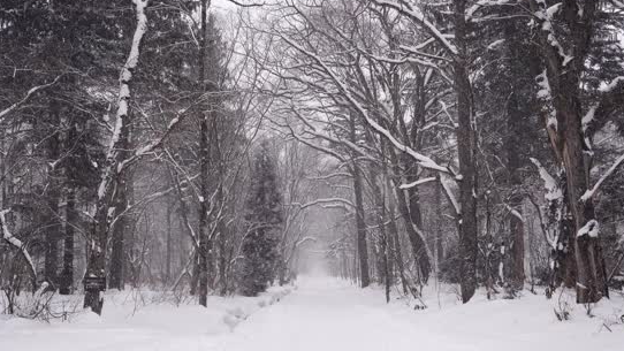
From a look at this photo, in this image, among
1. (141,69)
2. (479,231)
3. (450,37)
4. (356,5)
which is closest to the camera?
(450,37)

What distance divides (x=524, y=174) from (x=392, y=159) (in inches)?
202

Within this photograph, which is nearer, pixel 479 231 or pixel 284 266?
pixel 479 231

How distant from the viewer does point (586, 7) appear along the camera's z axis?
24.3 feet

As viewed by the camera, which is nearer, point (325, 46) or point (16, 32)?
point (16, 32)

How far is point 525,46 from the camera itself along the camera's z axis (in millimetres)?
9647

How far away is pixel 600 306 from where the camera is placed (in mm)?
6340

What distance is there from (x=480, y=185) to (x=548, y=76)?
35.2 feet

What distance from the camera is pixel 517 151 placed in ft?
52.7

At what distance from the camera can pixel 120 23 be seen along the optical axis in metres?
15.0

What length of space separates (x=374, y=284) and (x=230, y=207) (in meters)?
10.5

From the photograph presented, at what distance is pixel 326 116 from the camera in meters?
22.0

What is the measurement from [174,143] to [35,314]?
21.1ft

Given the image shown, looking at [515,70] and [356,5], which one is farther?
[356,5]

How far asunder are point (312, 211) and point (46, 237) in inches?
1487

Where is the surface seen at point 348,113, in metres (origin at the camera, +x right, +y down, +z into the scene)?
(1.75, -2.98, 21.72)

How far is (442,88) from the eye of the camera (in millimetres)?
18379

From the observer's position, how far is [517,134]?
49.8ft

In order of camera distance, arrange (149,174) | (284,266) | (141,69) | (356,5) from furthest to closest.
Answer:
(284,266)
(149,174)
(356,5)
(141,69)

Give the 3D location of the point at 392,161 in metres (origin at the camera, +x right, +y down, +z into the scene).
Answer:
(2.74, -0.47, 15.43)

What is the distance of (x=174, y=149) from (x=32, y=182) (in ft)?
16.1

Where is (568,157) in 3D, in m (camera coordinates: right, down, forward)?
(4.12, -0.30, 7.17)

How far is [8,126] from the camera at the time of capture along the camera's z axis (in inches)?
529
